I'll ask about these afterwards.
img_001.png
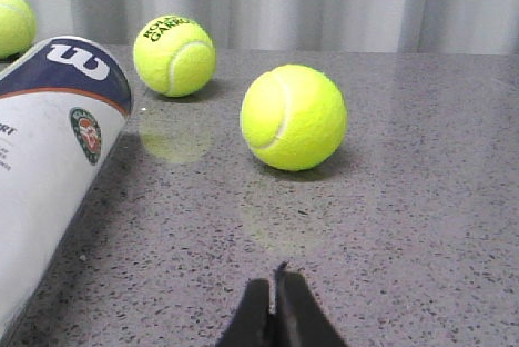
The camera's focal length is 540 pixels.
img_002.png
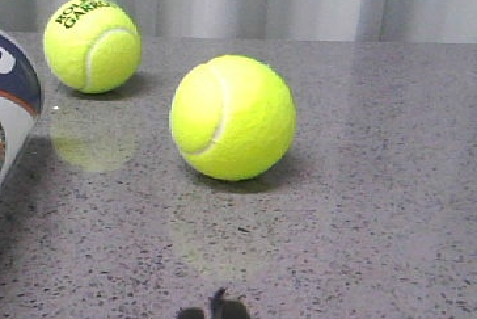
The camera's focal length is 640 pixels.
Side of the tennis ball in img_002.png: left.
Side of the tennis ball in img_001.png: left.
